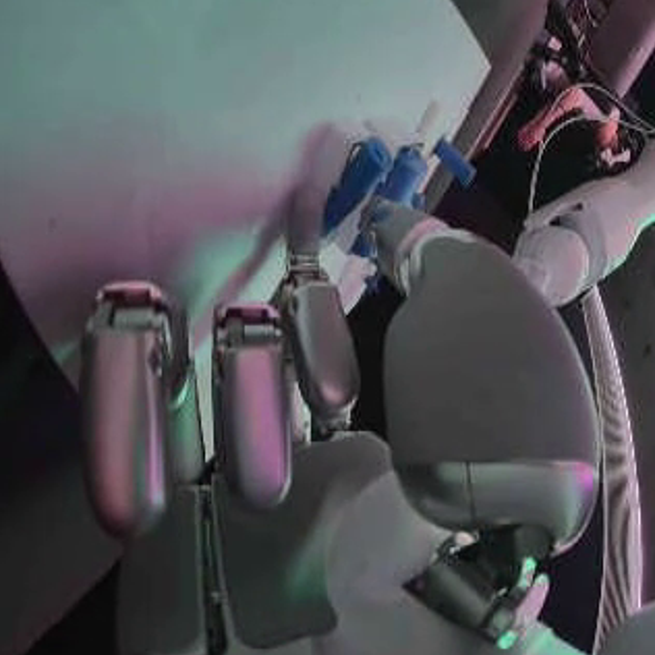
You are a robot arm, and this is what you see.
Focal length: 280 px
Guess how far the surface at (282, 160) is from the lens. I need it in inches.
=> 3.7 inches
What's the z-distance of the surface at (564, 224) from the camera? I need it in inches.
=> 11.0 inches
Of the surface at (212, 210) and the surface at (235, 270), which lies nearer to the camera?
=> the surface at (212, 210)
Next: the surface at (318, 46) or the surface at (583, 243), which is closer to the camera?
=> the surface at (318, 46)
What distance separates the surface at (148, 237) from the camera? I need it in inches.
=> 2.7 inches
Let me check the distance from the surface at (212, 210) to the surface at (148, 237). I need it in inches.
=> 0.9 inches
